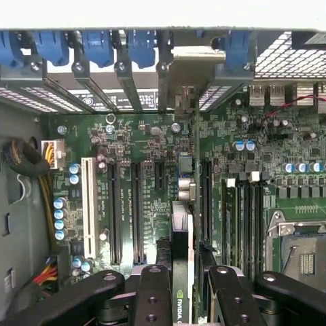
The empty processor socket @ (307,255) appears at a camera distance of 24.4 cm.
From the viewpoint of this photo, the gpu @ (183,238) is 13.3 cm away.
Measured from the camera, the green motherboard @ (294,156) is 24.3 cm away.
The distance from the green motherboard @ (294,156) to the empty processor socket @ (307,255) is 9.4 cm.
The nearer to the camera, of the spot at (116,198) and the spot at (309,313), is the spot at (309,313).
The estimated distance from the spot at (161,277) to the gpu @ (183,238) is 3.4 cm.
In camera coordinates, the spot at (212,132) has a depth of 24.1 cm.
